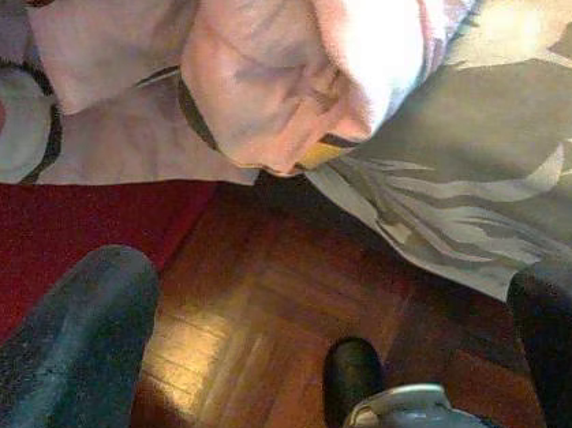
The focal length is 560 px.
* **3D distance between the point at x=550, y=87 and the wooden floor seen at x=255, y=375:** 48.2cm
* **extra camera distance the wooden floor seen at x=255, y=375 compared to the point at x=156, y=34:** 41.2cm
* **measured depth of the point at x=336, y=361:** 61.5cm
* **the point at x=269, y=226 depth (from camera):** 66.2cm
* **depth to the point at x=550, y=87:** 25.5cm
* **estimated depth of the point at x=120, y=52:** 23.3cm
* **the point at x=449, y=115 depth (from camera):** 27.2cm
